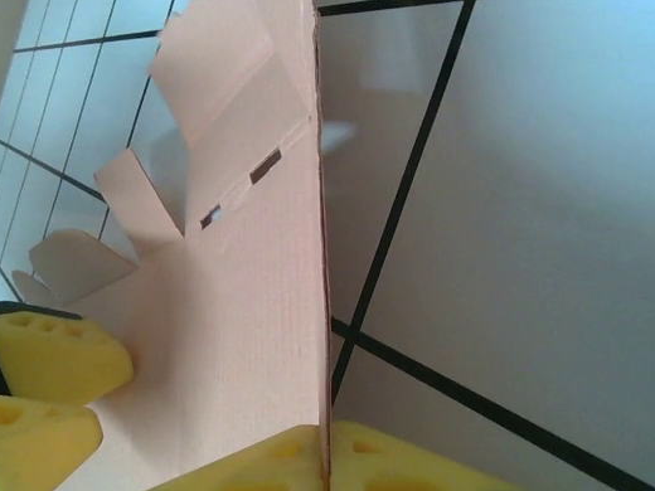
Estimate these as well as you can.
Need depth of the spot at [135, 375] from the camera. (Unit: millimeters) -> 216
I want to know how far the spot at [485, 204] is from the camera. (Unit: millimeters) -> 123
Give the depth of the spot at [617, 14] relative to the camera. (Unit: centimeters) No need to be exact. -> 11
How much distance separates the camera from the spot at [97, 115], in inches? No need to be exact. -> 13
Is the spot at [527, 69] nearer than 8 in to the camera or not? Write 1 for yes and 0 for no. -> 1
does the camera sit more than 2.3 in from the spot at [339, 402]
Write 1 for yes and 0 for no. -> 1
